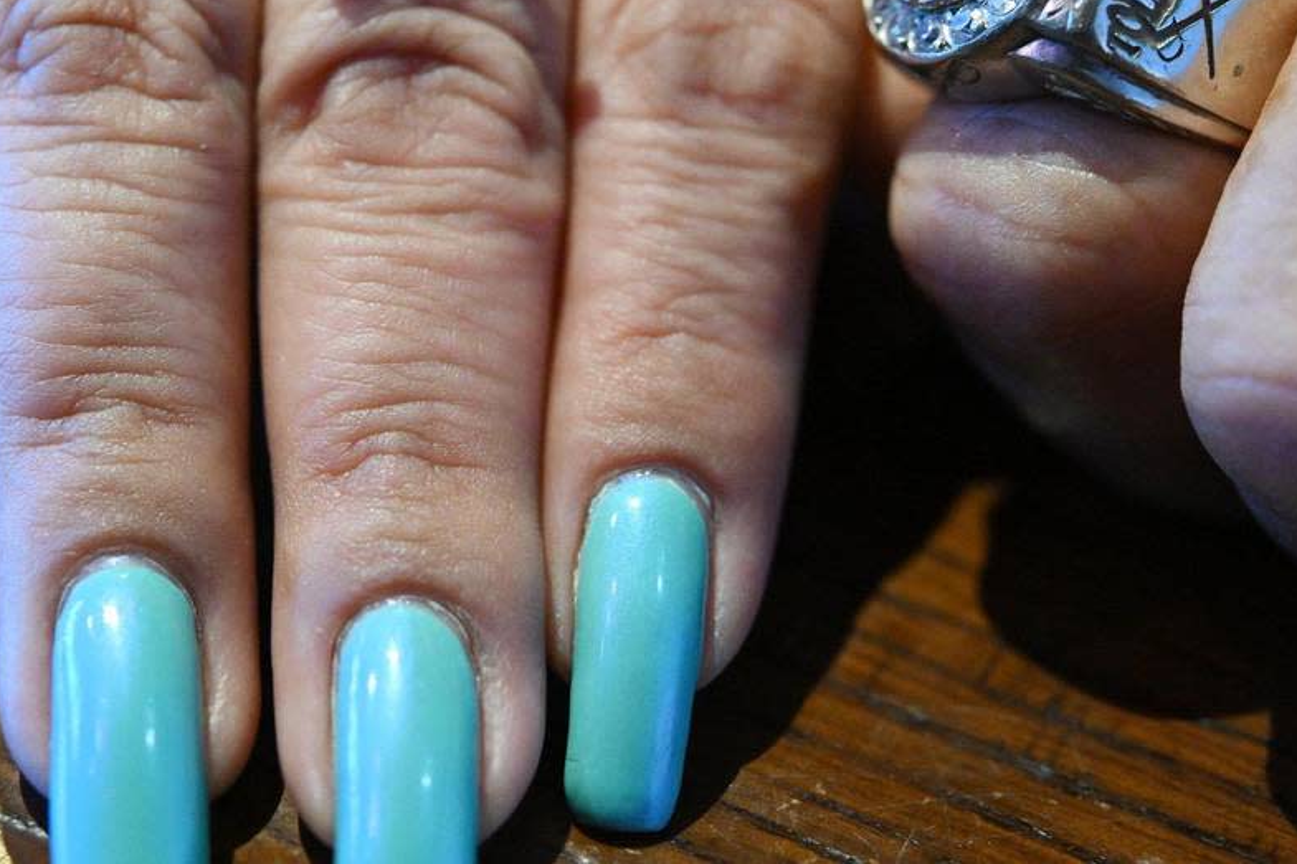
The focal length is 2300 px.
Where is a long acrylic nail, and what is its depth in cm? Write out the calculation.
Location: (635, 653)
Edges: (620, 831), (650, 473)
Apparent size = sqrt((650 - 620)^2 + (831 - 473)^2) = 359 px
Real size: about 2.1 cm
Depth = focal length * real size / apparent size = 2300 * 2.1 / 359 = 13.5 cm
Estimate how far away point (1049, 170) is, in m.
0.133
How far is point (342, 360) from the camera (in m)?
0.138
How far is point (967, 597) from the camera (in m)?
0.146
